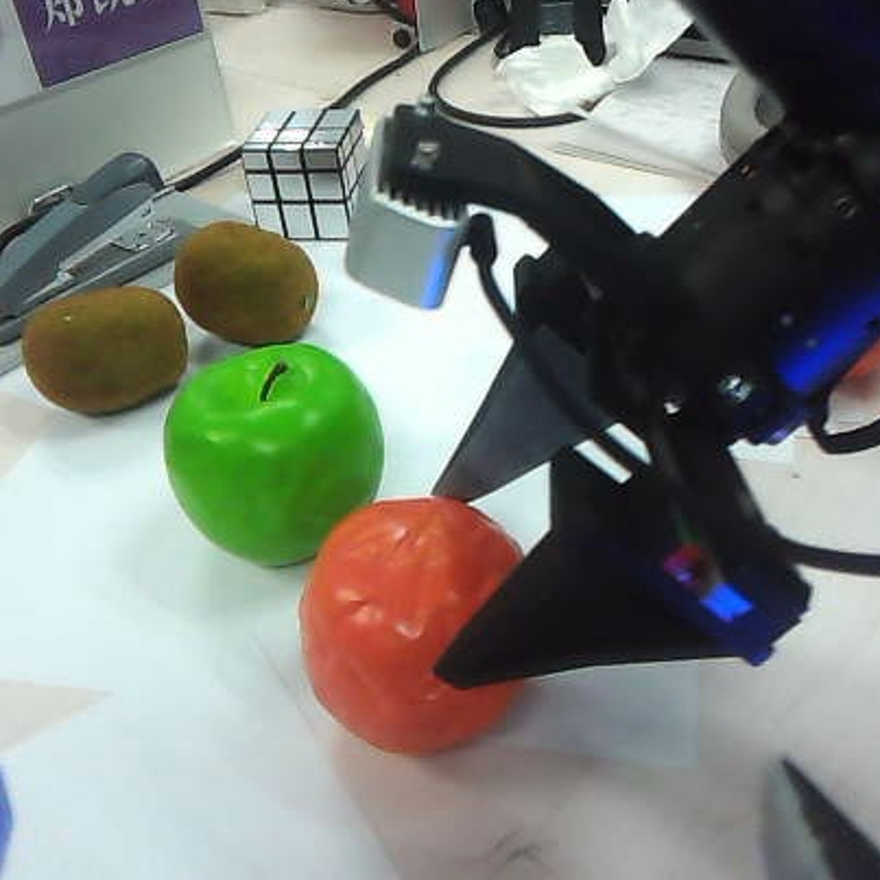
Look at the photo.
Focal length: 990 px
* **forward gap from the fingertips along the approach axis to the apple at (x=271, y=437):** 22.4 centimeters
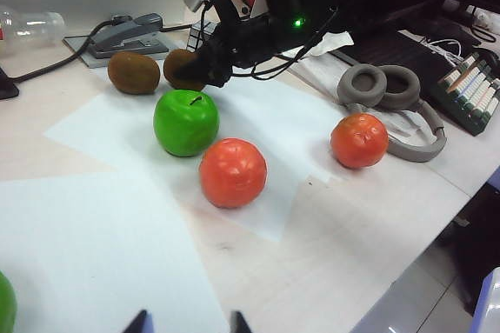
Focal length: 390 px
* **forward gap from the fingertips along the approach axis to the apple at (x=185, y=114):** 35.4 centimeters
